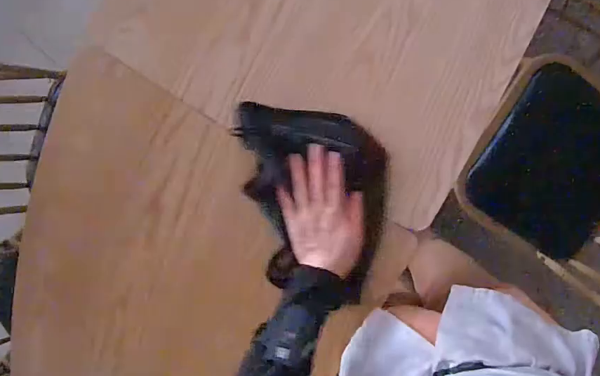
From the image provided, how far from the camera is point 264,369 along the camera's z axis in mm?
415

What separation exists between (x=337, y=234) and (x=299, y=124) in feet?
0.498

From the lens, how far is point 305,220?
1.856 ft

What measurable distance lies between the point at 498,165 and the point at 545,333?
464 mm

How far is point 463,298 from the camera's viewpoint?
21.43 inches

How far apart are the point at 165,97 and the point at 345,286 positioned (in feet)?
1.190

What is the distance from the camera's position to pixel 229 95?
58.3 cm

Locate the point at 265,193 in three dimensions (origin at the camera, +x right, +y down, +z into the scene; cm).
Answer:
(-4.7, 0.8, 58.7)

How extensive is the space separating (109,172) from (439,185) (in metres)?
0.490

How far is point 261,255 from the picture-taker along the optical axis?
0.602 metres

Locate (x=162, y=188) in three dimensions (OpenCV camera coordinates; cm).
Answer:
(-20.6, 0.5, 62.4)

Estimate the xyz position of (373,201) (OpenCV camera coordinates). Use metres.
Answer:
(0.096, 0.017, 0.561)

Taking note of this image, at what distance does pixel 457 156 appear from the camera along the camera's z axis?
0.535m

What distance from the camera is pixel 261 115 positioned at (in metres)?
0.579

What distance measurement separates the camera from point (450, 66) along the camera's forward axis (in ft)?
1.685

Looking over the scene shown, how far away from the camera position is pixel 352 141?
0.553 metres
